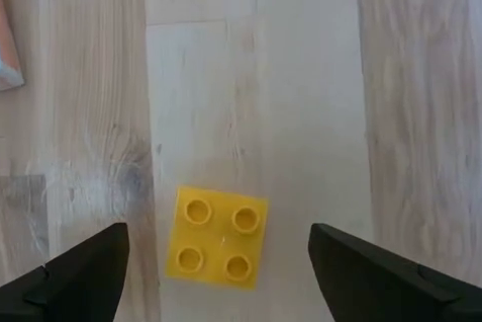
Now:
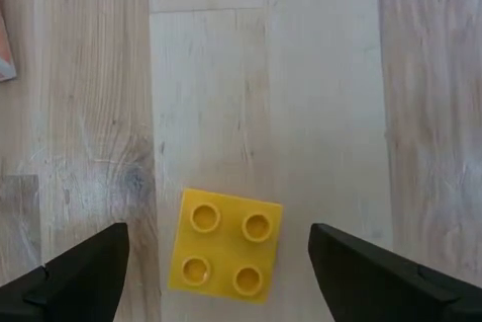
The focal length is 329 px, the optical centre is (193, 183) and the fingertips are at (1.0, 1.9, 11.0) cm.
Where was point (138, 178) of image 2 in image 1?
[138, 177]
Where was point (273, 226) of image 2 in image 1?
[260, 218]
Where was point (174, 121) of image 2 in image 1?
[170, 123]
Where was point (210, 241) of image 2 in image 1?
[203, 233]
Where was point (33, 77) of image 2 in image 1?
[40, 84]
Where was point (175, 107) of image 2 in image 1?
[170, 111]
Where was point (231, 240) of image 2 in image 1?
[222, 232]
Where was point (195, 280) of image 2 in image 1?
[190, 269]
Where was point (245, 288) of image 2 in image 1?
[235, 275]
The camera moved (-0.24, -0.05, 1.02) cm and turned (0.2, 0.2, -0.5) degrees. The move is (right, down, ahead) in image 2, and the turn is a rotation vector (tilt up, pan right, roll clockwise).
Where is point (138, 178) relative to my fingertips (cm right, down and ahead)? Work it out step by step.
Match in image 1: (138, 177)
Lens distortion: small
Corrected for the turn = (138, 177) rotated by (-0.2, -0.2, 0.5) degrees = (137, 178)
Disparity in x = 137 - 138 = -1 px, too small to triangulate
Estimated depth: about 12.1 cm
Right of the camera = (x - centre x) * depth / focal length = (138 - 193) * 12.1 / 329 = -2.0 cm
Down from the camera = (y - centre y) * depth / focal length = (178 - 183) * 12.1 / 329 = -0.2 cm
From the fingertips = (right, down, depth) - fingertips = (-2.0, -0.2, 12.1) - (1.0, 1.9, 11.0) = (-3.0, -2.1, 1.1) cm
Between the fingers? no
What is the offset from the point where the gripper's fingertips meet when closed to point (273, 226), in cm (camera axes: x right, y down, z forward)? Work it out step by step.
Match in image 1: (260, 218)
Lens distortion: small
Corrected for the turn = (260, 218) rotated by (-0.2, -0.2, 0.5) degrees = (259, 220)
Disparity in x = 259 - 273 = -14 px
Pixels from centre = 259 - 193 = 66 px
Depth = (focal length * move right - pixels from centre * move ahead) / disparity = (329 * (-0.24) - 66 * 1.02) / (-14) = (-78.96 - 67.32) / (-14) = -146.28 / (-14) = 10.4 cm
Right of the camera = (x - centre x) * depth / focal length = (273 - 193) * 10.4 / 329 = 2.5 cm
Down from the camera = (y - centre y) * depth / focal length = (226 - 183) * 10.4 / 329 = 1.4 cm
From the fingertips = (right, down, depth) - fingertips = (2.5, 1.4, 10.4) - (1.0, 1.9, 11.0) = (1.5, -0.5, -0.6) cm
Between the fingers? yes
